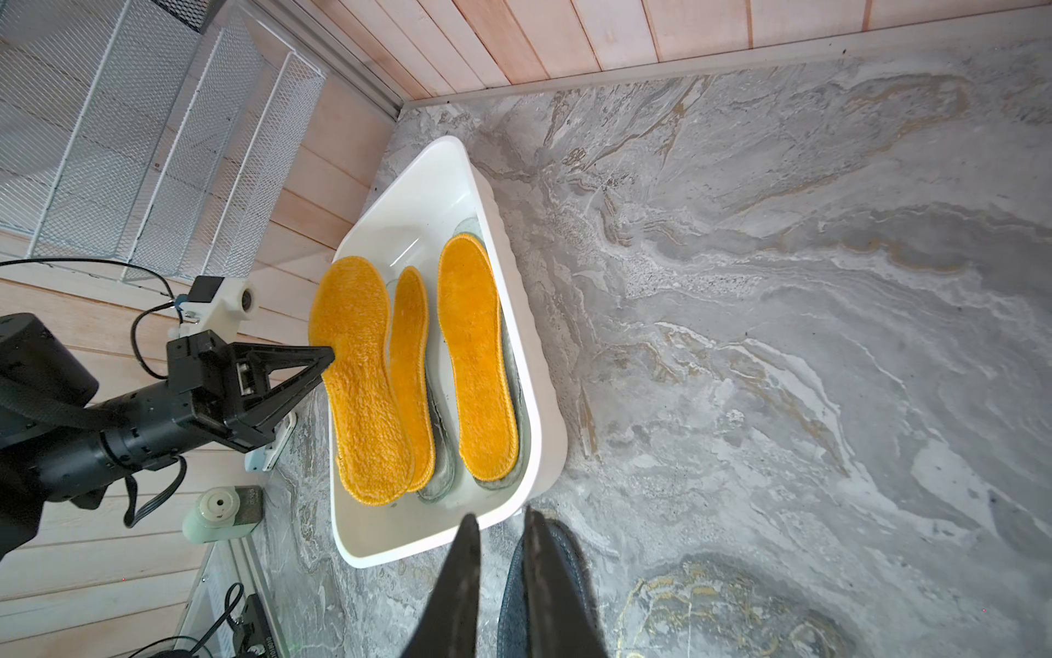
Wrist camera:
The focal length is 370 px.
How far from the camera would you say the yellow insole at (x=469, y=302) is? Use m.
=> 0.365
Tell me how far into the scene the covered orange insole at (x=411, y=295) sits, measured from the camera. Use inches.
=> 16.8
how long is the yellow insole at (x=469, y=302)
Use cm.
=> 22.9
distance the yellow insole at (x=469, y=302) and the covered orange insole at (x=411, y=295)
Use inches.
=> 3.8
